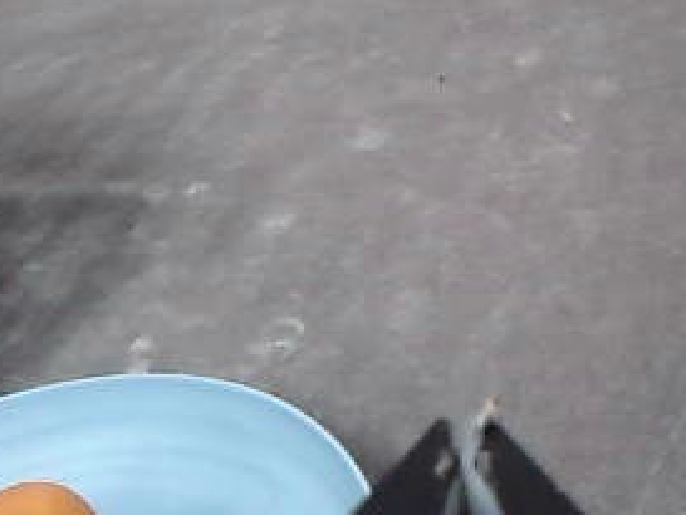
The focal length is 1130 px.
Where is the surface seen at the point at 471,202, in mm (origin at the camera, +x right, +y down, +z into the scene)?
(47, -20, 410)

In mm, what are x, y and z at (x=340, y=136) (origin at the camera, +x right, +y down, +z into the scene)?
(-1, -51, 481)

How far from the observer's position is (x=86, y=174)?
512 mm

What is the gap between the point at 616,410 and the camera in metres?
0.30

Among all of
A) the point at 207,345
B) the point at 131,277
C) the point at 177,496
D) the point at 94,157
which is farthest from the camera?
the point at 94,157

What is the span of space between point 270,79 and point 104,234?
131 mm

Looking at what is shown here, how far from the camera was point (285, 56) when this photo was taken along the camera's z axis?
57.1 cm

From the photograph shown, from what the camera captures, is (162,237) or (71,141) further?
(71,141)

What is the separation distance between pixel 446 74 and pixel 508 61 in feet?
0.10

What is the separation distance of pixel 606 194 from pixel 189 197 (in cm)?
17.5

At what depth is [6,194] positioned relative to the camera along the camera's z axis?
1.695ft

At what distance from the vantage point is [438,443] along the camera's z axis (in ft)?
0.40

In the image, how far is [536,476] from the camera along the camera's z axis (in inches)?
4.37

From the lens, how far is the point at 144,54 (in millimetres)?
623

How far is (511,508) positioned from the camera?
104mm

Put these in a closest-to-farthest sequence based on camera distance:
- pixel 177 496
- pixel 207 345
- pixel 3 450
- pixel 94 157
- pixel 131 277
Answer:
pixel 177 496 < pixel 3 450 < pixel 207 345 < pixel 131 277 < pixel 94 157

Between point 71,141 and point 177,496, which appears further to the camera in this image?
point 71,141

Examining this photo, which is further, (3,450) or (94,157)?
(94,157)

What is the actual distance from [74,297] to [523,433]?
19.4 cm

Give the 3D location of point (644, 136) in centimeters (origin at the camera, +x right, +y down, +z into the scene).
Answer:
(11.3, -4.5, 41.5)

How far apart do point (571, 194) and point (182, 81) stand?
0.25 meters

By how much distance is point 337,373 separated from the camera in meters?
0.35

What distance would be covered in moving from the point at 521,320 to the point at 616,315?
0.03 m
